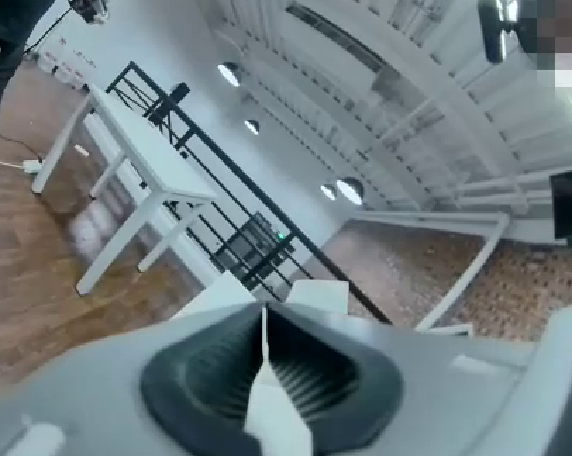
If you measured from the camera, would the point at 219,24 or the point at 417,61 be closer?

point at 417,61

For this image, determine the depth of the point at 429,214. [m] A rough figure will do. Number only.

3.0

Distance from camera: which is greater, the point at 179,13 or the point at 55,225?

point at 179,13

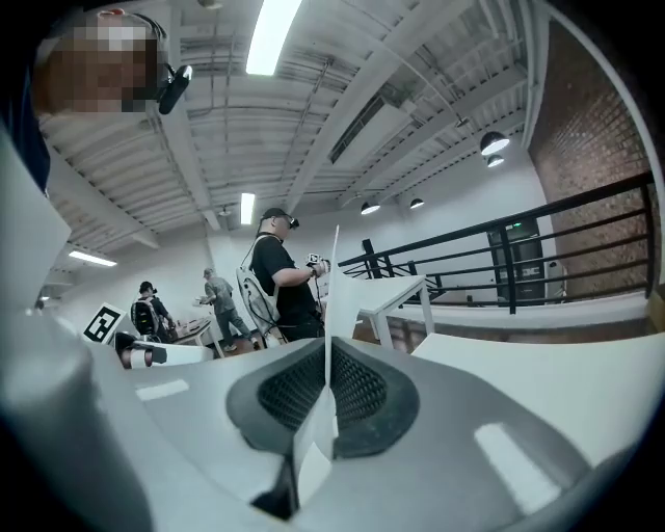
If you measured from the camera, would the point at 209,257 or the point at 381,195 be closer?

point at 209,257

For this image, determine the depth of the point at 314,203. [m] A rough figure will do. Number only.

4.2

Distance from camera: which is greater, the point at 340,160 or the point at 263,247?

point at 340,160

